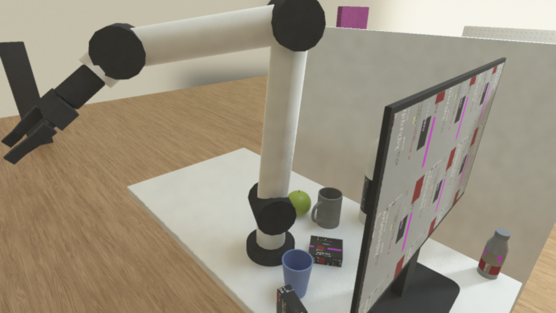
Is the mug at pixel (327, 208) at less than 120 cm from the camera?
Yes.
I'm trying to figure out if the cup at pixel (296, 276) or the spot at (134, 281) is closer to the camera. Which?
The cup at pixel (296, 276).
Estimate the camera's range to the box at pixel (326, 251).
Around 81.5 cm.
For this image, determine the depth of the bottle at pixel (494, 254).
Around 75.2 cm.
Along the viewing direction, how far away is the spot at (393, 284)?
Around 71.7 cm.
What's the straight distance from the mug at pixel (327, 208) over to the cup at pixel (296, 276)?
Around 28.1 cm.
